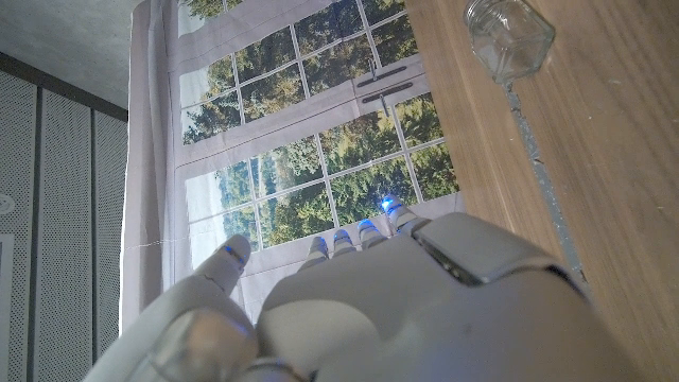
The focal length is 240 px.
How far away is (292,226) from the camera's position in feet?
1.931

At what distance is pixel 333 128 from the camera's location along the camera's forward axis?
614 mm

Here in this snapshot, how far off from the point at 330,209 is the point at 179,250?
423 mm

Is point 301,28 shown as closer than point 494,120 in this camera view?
No

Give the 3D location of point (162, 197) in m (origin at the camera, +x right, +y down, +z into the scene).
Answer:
(-0.493, 0.003, 0.683)

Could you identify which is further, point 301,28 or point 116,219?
point 116,219

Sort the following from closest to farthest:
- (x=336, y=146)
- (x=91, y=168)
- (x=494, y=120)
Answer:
(x=494, y=120)
(x=336, y=146)
(x=91, y=168)

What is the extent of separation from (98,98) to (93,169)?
396 mm

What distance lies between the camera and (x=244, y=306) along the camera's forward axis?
0.574 meters

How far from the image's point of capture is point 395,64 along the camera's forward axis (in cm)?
60.6

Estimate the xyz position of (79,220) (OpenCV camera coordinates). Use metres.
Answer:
(-1.205, 0.102, 1.123)

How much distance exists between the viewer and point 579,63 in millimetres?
191

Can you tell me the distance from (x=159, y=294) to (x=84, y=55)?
118.4 cm

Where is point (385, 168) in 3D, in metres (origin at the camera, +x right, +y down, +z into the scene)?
(0.123, -0.062, 0.569)

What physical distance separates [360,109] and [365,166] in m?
0.138

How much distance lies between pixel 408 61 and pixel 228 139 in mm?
524

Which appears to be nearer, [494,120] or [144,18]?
[494,120]

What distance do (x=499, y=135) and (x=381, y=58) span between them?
399 millimetres

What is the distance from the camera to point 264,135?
65.6cm

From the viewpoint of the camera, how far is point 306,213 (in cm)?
58.8

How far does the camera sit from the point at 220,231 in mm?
626

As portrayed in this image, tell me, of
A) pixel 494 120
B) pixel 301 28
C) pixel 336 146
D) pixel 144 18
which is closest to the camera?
pixel 494 120

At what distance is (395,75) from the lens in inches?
23.66
